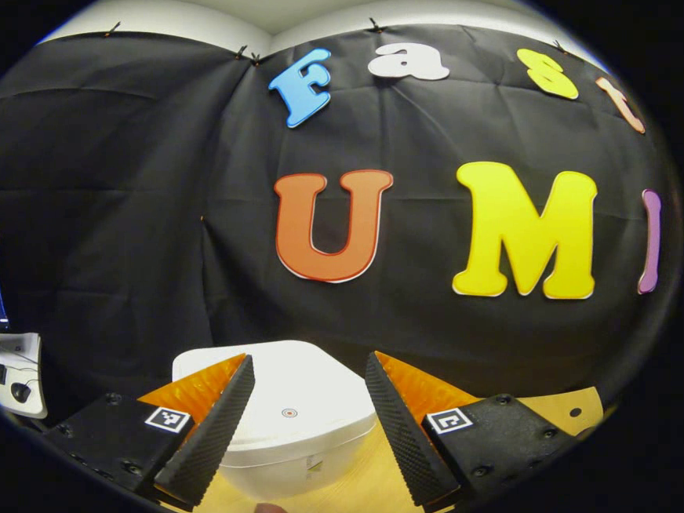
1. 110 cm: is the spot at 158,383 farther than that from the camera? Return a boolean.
False
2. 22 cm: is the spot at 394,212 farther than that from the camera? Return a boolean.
True
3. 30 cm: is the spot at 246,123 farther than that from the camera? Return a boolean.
True
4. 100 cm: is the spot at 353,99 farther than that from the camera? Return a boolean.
False
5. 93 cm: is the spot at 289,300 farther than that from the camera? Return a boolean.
False
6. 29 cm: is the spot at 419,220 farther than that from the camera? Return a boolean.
True
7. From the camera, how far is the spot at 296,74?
The depth is 61.3 cm.
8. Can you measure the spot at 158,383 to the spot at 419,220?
Estimated: 98.6 cm.
